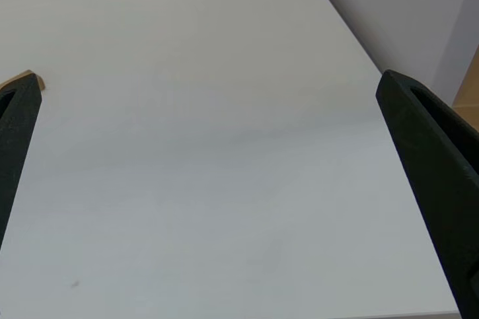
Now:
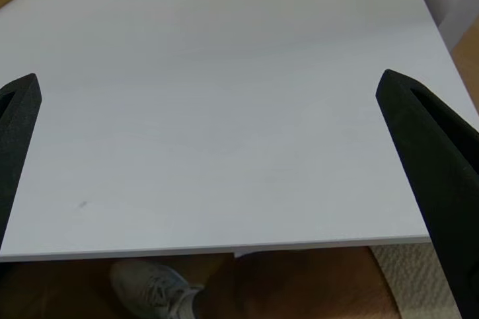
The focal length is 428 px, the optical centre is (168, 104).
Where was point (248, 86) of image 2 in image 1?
[238, 169]
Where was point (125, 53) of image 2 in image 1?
[122, 143]
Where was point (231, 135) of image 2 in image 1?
[224, 213]
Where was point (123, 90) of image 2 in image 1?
[119, 174]
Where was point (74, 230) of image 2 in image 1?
[62, 309]
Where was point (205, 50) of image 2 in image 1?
[197, 139]
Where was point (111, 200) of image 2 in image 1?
[102, 278]
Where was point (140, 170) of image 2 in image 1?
[133, 248]
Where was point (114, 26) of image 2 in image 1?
[113, 120]
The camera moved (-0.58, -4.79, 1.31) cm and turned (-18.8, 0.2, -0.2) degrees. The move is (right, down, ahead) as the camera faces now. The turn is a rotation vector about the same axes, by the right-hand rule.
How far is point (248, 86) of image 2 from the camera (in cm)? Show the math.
Same point in image 1: (238, 169)
Lens distortion: small
Corrected for the turn = (238, 169) rotated by (18.8, -0.2, 0.2) degrees = (237, 28)
Parallax in y = 28 - 86 = -58 px
Pixels from centre = 28 - 104 = -76 px
Depth = (focal length · move down - pixels from centre · move ahead) / parallax = (428 · (-4.79) - (-76) · 1.31) / (-58) = (-2050.12 - (-99.56)) / (-58) = -1950.56 / (-58) = 33.6 cm
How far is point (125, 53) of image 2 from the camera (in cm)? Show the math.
Same point in image 1: (122, 143)
Lens distortion: small
Corrected for the turn = (122, 143) rotated by (18.8, -0.2, 0.2) degrees = (119, 0)
Parallax in y = 0 - 53 = -53 px
Pixels from centre = 0 - 104 = -104 px
Depth = (focal length · move down - pixels from centre · move ahead) / parallax = (428 · (-4.79) - (-104) · 1.31) / (-53) = (-2050.12 - (-136.24)) / (-53) = -1913.88 / (-53) = 36.1 cm
